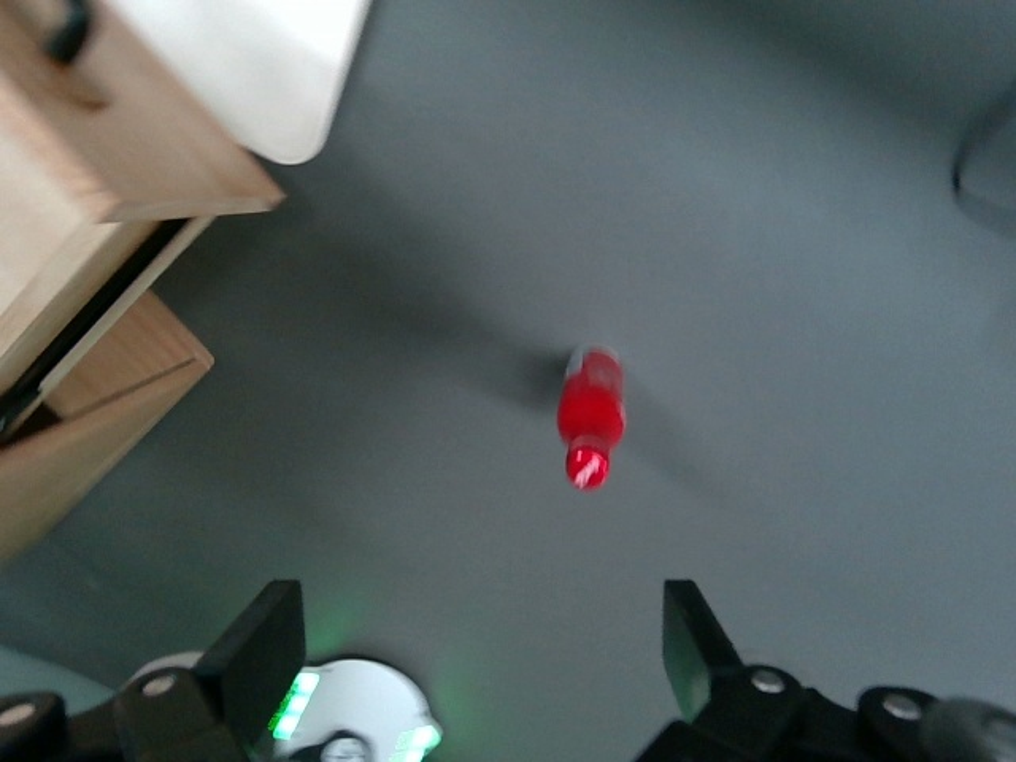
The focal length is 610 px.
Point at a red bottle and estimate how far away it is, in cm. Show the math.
Pixel: (589, 416)
Edges: (558, 419), (626, 419)
Span in the image = 626 − 558 = 68 px
Physical span ≈ 5.1 cm
Depth = focal length × physical span / span in the image = 610 × 5.1 / 68 = 45.8 cm
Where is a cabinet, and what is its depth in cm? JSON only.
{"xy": [96, 413], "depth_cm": 47.8}
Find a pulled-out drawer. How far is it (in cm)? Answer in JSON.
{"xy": [127, 142], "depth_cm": 28.3}
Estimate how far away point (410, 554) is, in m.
0.68
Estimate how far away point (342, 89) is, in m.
0.51
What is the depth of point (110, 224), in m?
0.28
